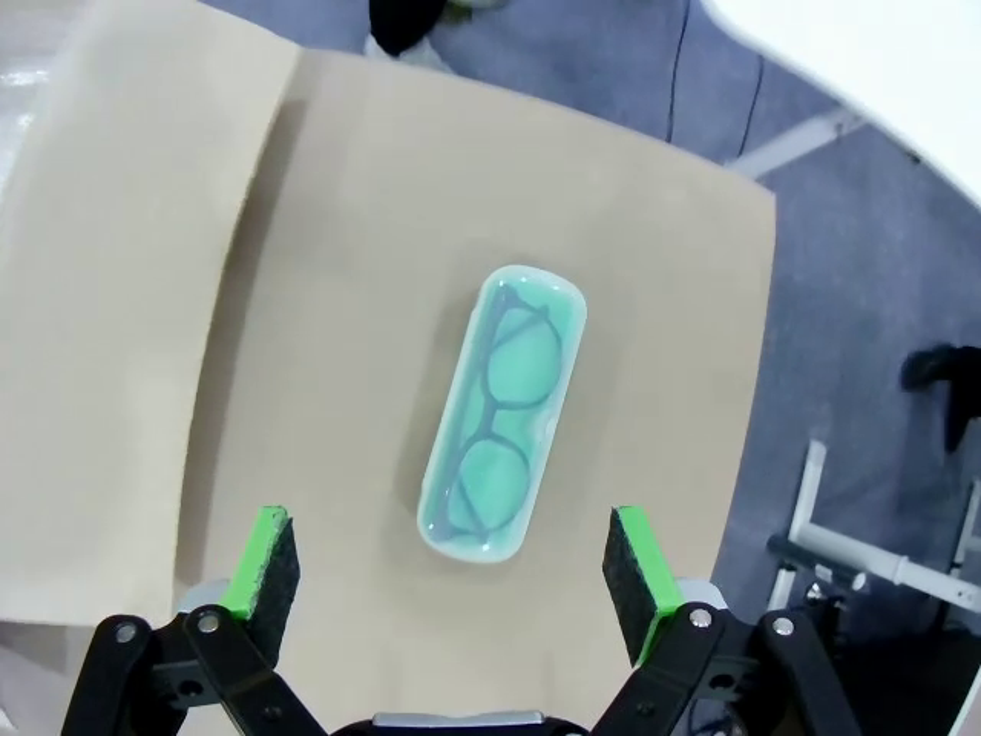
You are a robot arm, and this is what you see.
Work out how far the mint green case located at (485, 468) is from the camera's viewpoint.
approx. 293 mm

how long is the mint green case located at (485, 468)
approx. 163 mm

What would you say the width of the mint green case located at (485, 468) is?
approx. 60 mm

